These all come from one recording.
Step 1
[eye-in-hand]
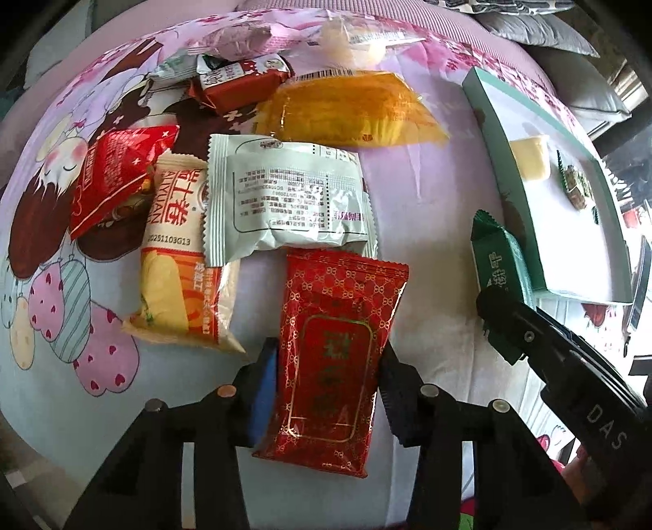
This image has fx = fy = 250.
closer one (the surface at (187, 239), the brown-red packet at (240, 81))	surface at (187, 239)
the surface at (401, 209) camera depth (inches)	5.8
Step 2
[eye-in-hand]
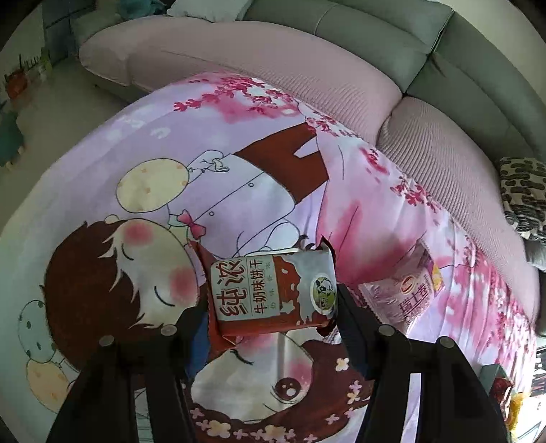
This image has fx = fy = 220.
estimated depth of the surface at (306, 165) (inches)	8.7
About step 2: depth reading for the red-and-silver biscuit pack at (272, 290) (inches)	3.8
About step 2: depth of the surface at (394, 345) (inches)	2.3
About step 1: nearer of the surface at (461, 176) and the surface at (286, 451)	surface at (286, 451)
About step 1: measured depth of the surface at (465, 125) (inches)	6.7
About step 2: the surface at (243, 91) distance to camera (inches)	10.9
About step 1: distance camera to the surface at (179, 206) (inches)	4.1
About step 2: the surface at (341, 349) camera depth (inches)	5.8
